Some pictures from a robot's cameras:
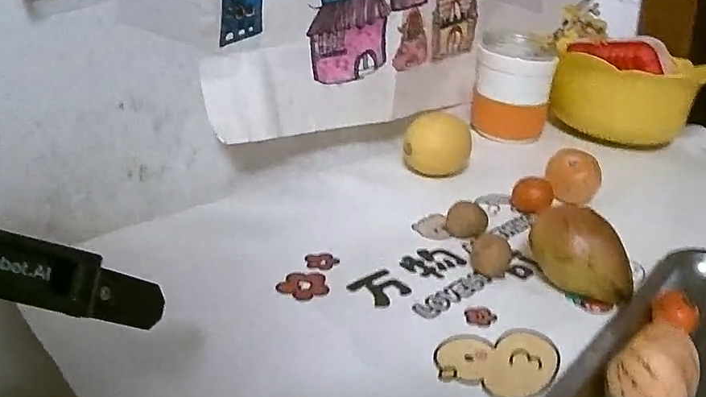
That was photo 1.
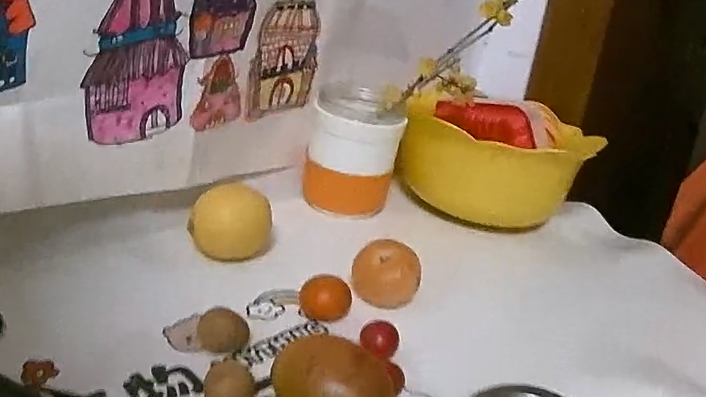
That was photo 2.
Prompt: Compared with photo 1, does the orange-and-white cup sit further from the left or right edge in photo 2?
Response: Right.

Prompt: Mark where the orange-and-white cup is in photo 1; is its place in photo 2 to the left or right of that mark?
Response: Left.

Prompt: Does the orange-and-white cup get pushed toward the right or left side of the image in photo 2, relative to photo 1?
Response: Left.

